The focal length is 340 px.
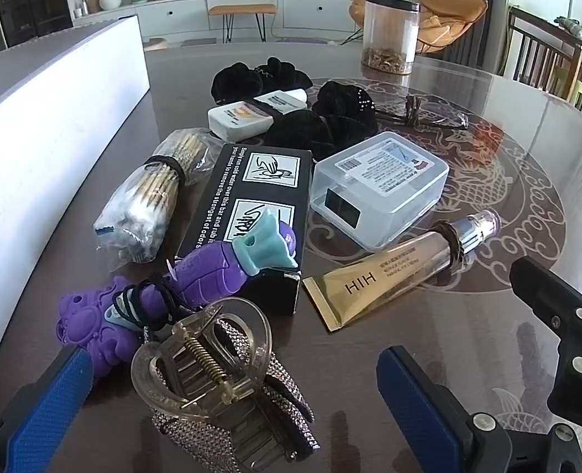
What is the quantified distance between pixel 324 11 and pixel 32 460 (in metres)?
2.933

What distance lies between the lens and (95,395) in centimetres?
12.8

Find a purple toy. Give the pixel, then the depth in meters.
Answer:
[152,294], 0.123 meters

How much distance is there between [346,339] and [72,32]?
0.412m

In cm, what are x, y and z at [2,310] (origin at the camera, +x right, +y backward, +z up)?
(-16.1, -13.8, -4.1)

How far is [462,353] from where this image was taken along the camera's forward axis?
0.157 metres

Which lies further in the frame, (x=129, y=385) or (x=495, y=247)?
(x=495, y=247)

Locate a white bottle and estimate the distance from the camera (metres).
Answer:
[257, 114], 0.277 metres

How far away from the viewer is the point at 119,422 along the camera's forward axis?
0.121 meters

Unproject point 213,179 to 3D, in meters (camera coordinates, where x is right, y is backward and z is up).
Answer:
(-0.042, -0.182, 0.031)

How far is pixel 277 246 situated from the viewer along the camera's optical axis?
0.410 feet

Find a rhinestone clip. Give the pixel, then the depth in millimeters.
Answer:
(241, 443), 122 millimeters

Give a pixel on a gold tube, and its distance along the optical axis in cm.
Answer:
[396, 272], 16.9 cm

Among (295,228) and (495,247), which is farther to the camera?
(495,247)

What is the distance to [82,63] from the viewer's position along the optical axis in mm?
212

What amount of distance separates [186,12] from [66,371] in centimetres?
291.8

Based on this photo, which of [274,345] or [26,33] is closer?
[274,345]

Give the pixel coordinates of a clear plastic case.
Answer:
[379,189]

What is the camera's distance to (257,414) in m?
0.128

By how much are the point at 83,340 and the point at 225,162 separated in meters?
0.124

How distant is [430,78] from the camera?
1.504 feet

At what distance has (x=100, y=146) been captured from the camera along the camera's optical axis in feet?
0.859

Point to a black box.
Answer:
(252, 211)
